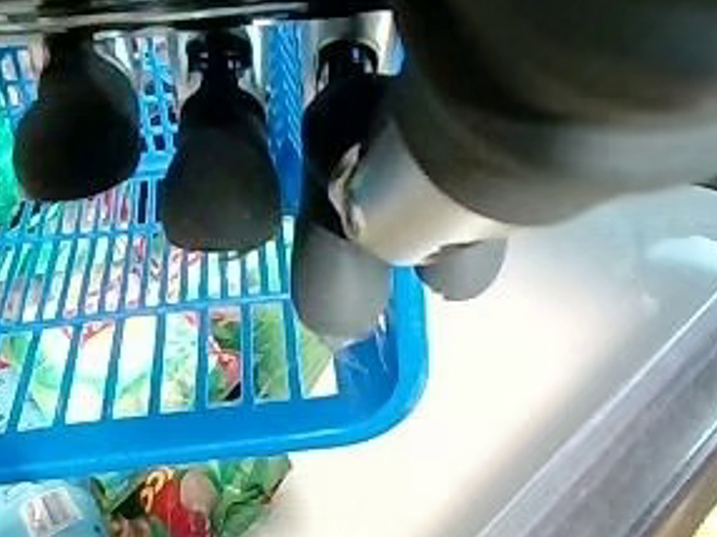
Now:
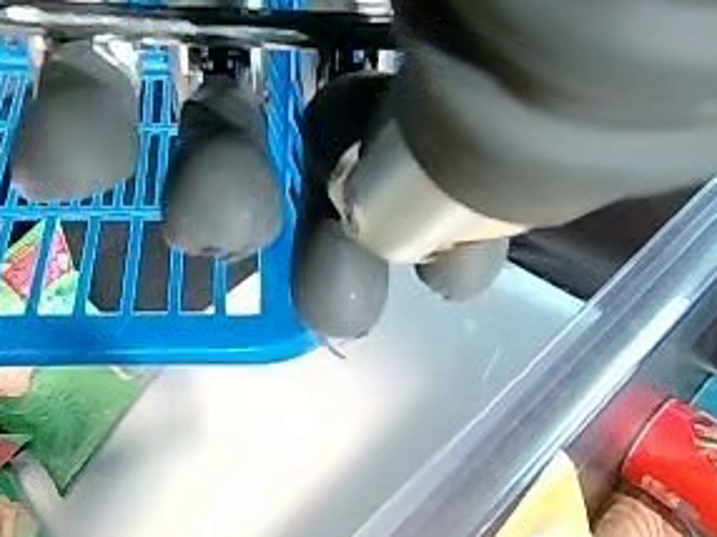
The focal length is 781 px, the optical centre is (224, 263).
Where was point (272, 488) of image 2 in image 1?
[496, 415]
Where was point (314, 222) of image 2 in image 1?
on the gripper
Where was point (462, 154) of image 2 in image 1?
on the gripper
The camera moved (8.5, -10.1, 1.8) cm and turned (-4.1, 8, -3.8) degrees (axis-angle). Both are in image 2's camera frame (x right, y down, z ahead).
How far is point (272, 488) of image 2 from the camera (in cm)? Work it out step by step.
Match in image 1: (496, 415)
Lens distortion: small
With the camera's turn undone = (496, 415) rotated by (4.1, -8, 3.8) degrees = (368, 366)
Disparity in y = 366 - 488 = -122 px
Pixels from centre = 366 - 263 = 103 px
Depth = (focal length * move down - pixels from centre * move ahead) / disparity = (781 * (-10.1) - 103 * 1.8) / (-122) = (-7888.1 - 185.4) / (-122) = -8073.5 / (-122) = 66.2 cm
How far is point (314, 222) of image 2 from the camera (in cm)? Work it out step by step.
Match in image 1: it moves with the camera, so can't triangulate
Depth by eye ~ 12.2 cm
